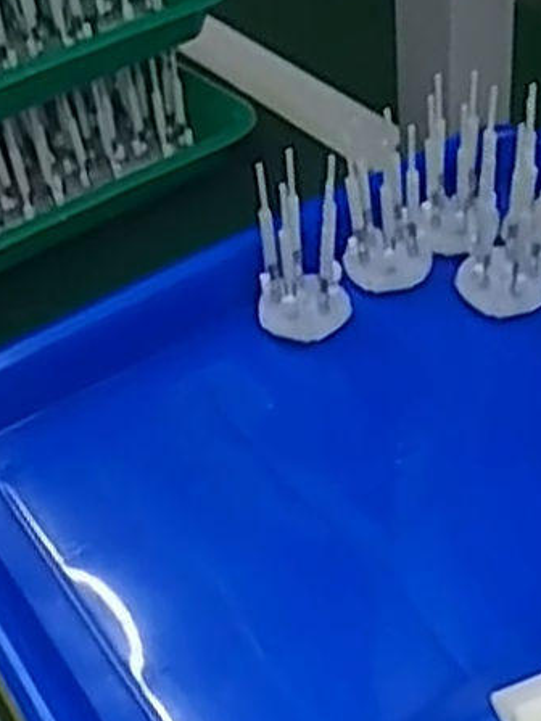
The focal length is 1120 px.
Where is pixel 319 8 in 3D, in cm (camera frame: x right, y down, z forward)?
(5.7, -40.9, 130.3)

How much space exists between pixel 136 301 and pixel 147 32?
0.16m

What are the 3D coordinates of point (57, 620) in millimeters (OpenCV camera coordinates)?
(-73, 89, 384)

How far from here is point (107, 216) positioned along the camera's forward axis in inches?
22.89

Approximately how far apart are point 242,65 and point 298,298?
28.4 centimetres

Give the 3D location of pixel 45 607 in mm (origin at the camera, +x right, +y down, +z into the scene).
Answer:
(-78, 86, 389)

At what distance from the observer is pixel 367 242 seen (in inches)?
19.27

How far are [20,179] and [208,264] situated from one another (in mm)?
150

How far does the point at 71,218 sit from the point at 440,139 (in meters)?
0.19

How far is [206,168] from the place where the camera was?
1.977 ft

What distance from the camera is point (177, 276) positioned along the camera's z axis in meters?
0.47

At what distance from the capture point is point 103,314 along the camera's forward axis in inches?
18.02

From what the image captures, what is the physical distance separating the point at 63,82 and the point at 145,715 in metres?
0.32

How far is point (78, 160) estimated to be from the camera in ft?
1.99

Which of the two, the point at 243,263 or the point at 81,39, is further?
the point at 81,39

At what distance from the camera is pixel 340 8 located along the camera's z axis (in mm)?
1301

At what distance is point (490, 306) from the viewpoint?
0.47 meters

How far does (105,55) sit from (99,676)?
1.019 ft

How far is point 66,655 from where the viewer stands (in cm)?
37.2
